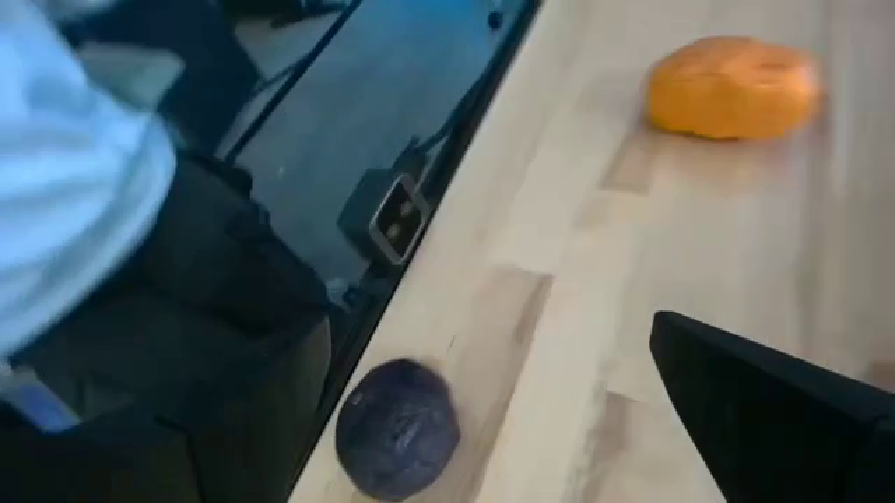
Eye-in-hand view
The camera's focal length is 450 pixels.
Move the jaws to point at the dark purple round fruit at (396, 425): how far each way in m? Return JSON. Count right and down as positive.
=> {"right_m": -0.037, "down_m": 0.083}
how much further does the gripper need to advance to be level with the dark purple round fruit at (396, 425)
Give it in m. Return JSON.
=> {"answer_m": 0.061}
